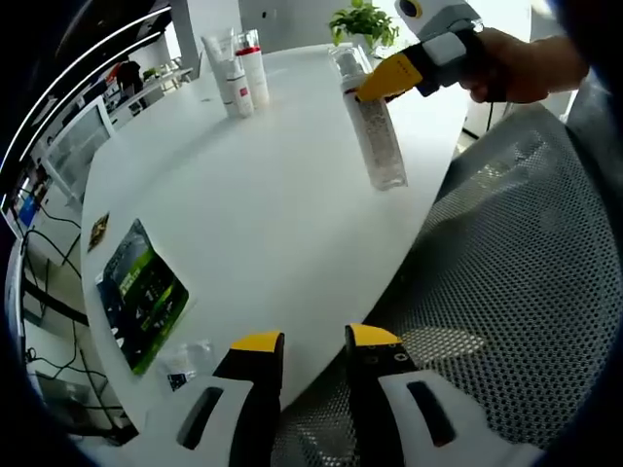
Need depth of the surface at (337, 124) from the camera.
around 28.3 cm
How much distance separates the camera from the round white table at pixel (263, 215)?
around 19.2 cm
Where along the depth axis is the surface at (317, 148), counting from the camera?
around 24.7 cm
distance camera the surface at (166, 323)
around 13.4 cm
